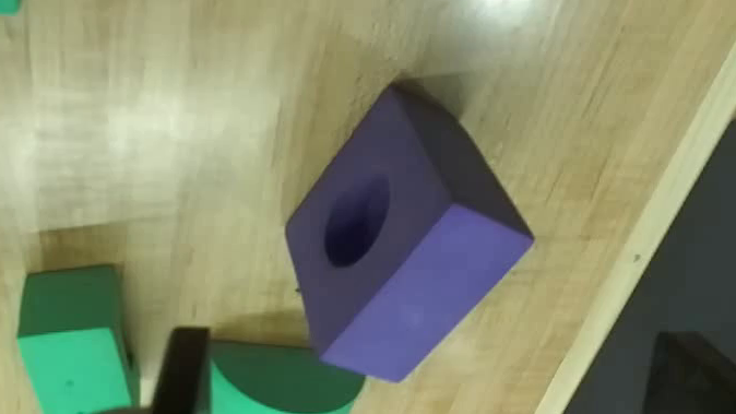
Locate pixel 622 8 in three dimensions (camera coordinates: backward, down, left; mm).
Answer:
(-317, -73, -94)

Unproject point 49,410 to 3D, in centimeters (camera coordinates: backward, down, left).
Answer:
(-31.5, 8.4, 13.2)

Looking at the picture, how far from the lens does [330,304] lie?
0.28m

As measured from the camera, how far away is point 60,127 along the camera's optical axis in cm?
28.4

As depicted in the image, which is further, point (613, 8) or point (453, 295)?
point (613, 8)

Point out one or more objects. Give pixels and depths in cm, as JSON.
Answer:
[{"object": "purple block", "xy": [426, 282], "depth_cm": 26.6}]

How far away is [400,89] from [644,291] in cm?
176.7

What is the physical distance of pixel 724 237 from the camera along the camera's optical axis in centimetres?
189.7

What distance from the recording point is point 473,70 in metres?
0.32

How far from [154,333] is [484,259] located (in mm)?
167

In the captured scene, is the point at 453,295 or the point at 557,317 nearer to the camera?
the point at 453,295

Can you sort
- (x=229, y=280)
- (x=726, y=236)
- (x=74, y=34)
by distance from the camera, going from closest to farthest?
(x=74, y=34), (x=229, y=280), (x=726, y=236)

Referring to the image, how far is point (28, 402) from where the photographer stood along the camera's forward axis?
0.36 meters

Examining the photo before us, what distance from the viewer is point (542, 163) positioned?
0.35m

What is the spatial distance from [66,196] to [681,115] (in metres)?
0.26

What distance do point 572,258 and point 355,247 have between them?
0.449 ft

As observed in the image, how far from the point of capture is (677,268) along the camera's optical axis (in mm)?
1915

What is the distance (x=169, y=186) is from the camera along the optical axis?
310 millimetres
